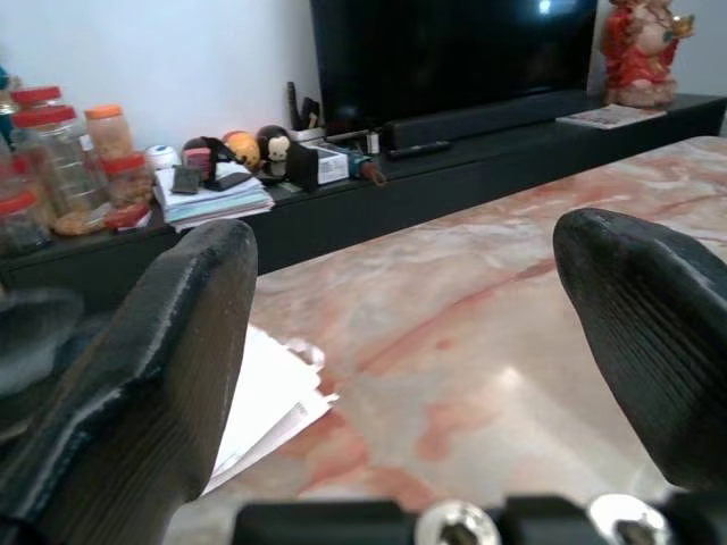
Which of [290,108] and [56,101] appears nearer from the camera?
[56,101]

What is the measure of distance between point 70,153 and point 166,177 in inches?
7.53

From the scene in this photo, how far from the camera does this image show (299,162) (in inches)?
41.76

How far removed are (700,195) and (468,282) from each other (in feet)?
0.966

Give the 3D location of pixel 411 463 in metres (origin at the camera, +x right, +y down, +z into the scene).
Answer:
(0.023, 0.097, 0.226)

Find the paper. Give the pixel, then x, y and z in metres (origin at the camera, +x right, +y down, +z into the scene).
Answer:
[268,396], at (-0.054, 0.072, 0.255)

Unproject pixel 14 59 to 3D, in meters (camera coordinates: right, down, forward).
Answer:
(-0.786, -0.465, 1.016)

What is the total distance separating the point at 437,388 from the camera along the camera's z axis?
10.65 inches

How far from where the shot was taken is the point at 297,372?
10.42 inches

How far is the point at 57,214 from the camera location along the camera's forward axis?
0.934 meters

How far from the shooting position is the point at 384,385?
0.278 m

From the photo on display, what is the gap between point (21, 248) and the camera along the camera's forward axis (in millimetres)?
876

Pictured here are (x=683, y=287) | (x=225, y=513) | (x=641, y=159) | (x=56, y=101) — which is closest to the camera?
(x=683, y=287)

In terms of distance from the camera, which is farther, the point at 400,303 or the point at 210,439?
the point at 400,303

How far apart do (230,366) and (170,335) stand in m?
0.025

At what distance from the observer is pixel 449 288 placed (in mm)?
367

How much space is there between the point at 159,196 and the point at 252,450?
0.898 meters

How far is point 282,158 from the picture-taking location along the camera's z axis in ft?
4.056
